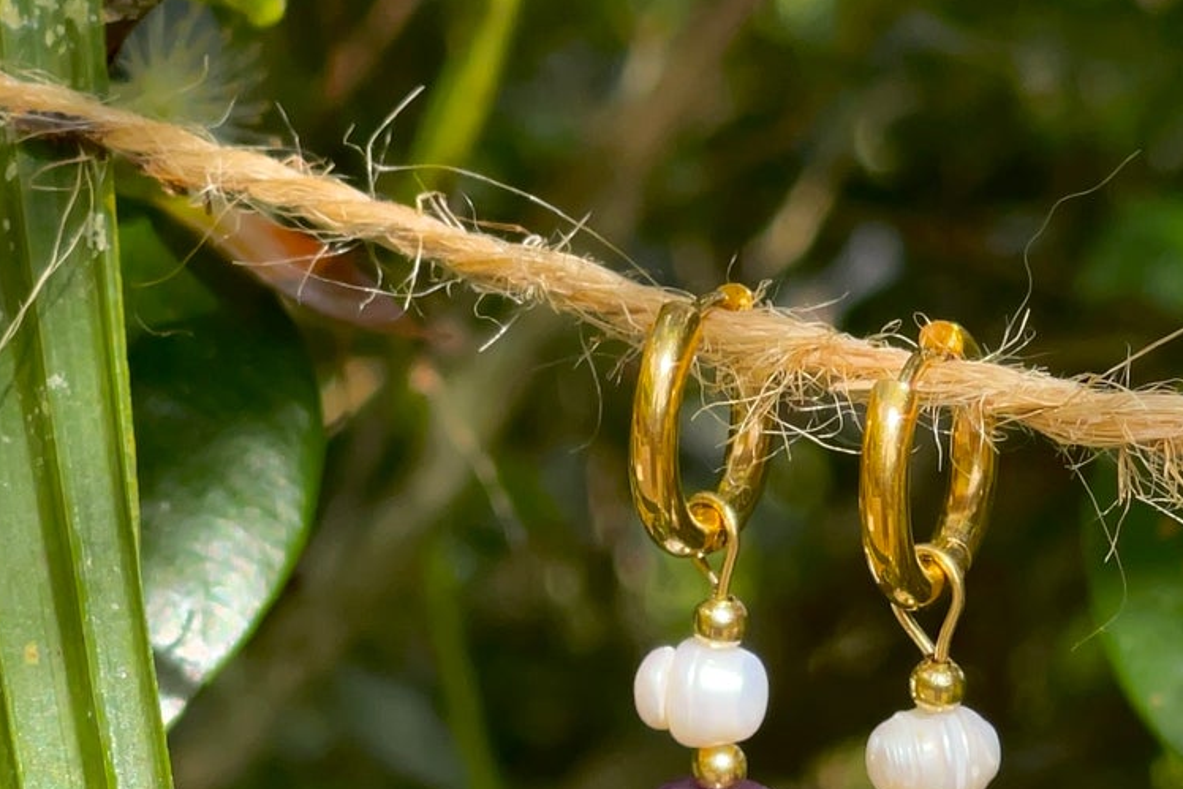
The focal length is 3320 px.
The estimated length of the gold hoop located at x=894, y=500 is 1.7 centimetres.
The depth at the gold hoop located at x=894, y=500 is 16.7 centimetres.
